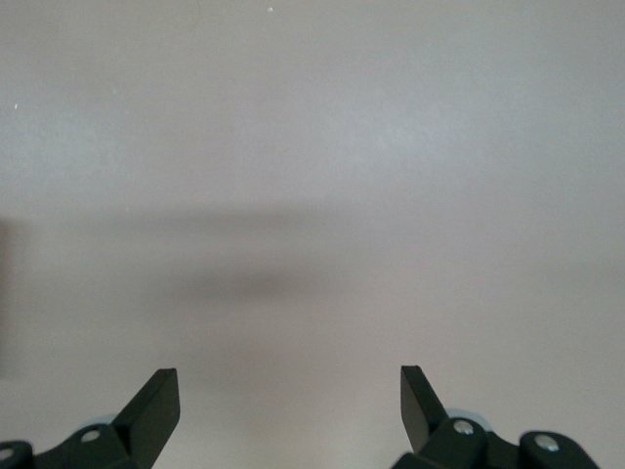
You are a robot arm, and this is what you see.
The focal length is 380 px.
Prompt: I'd like to know the distance between the spot at pixel (x=227, y=234) and the spot at pixel (x=171, y=295). In centimetres, please. Format: JSON
Response: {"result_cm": 12.4}

Prompt: I'd like to know the distance between the spot at pixel (x=31, y=334) and the spot at pixel (x=284, y=196). In centimetres, please. Format: JSON
Response: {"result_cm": 44.0}

Prompt: I'd like to know the distance between the spot at pixel (x=129, y=281) and the spot at pixel (x=58, y=342). In centimetres, please. Format: JSON
Response: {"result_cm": 15.3}

